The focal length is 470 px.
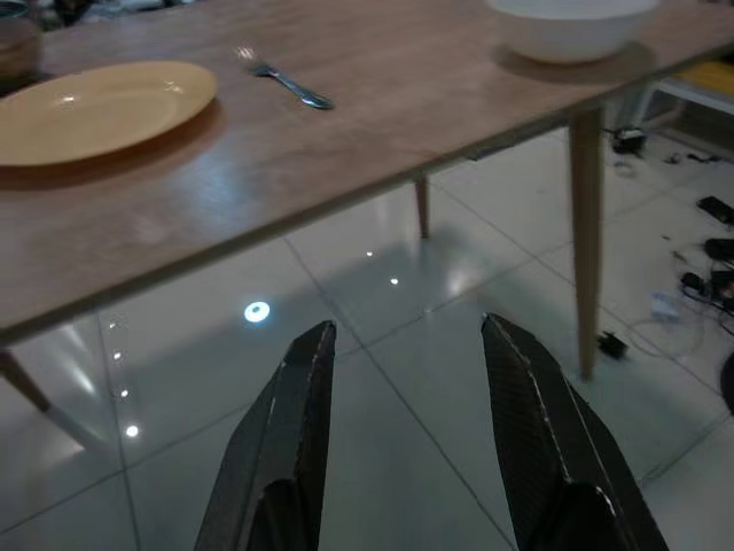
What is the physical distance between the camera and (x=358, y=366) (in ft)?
3.35

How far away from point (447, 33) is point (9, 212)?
44.4 centimetres

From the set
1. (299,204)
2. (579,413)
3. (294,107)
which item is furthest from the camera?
(294,107)

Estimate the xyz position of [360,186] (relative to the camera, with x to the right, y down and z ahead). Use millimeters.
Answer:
(-6, -57, 301)

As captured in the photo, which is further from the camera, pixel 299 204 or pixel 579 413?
pixel 299 204

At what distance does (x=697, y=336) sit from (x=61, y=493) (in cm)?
134.2

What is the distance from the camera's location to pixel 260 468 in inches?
2.61

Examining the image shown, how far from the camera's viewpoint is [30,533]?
0.83 metres

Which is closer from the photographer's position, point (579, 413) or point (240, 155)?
point (579, 413)

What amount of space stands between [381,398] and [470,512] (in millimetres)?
269

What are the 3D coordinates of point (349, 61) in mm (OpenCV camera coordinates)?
(-22, -217, 475)

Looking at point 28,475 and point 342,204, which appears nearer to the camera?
point 342,204

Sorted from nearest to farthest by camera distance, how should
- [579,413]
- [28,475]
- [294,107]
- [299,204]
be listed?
[579,413], [299,204], [294,107], [28,475]

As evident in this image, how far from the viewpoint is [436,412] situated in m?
0.94

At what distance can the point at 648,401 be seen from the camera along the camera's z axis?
925mm

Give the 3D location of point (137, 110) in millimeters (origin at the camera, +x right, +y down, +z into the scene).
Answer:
(-199, -139, 396)

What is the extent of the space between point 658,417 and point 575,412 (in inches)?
39.87

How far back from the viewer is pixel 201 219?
11.36 inches

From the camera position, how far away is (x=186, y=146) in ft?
1.18

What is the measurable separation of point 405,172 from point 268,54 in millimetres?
299

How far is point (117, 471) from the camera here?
0.89 m

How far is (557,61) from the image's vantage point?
1.359ft

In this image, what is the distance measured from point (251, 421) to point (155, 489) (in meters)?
0.95
